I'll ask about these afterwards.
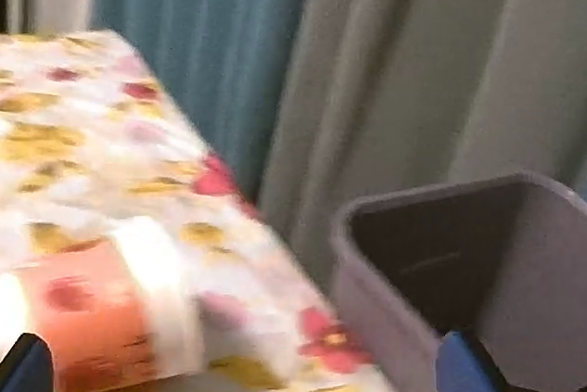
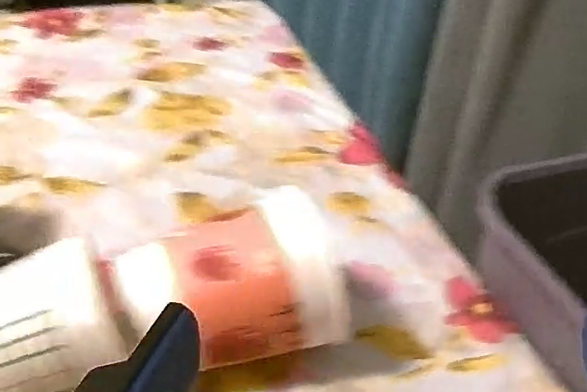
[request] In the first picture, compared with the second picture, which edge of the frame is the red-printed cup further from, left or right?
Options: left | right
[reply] right
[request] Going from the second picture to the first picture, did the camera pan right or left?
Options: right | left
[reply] right
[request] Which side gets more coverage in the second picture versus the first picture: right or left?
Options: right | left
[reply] left
